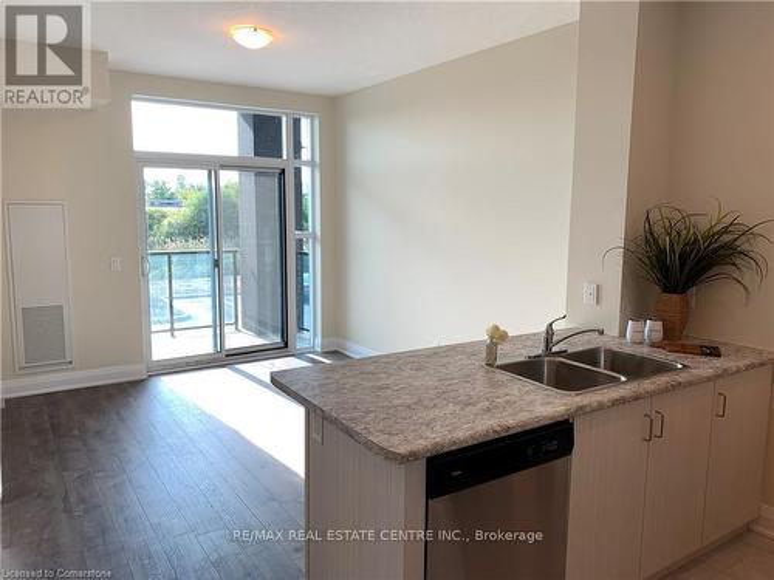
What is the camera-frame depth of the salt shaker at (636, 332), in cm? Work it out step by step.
Opposite edges: (634, 318), (634, 343)
True size across the line of sight ≈ 12.8 cm
Apparent size = 343 − 318 = 25 px
Focal length ≈ 550 px
Distance from the camera = focal length × true size ÷ apparent size = 550 × 12.8 ÷ 25 = 281.6 cm
